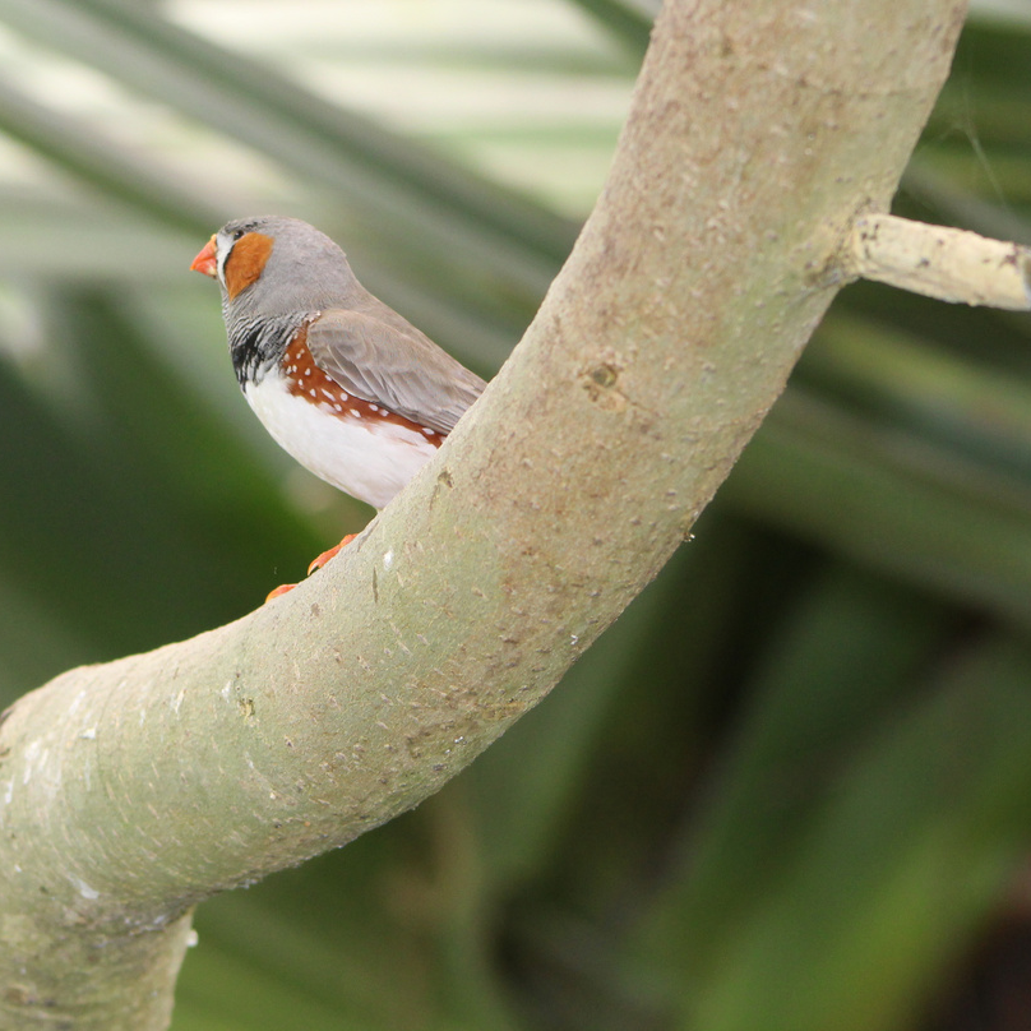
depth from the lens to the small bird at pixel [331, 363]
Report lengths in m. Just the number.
0.476

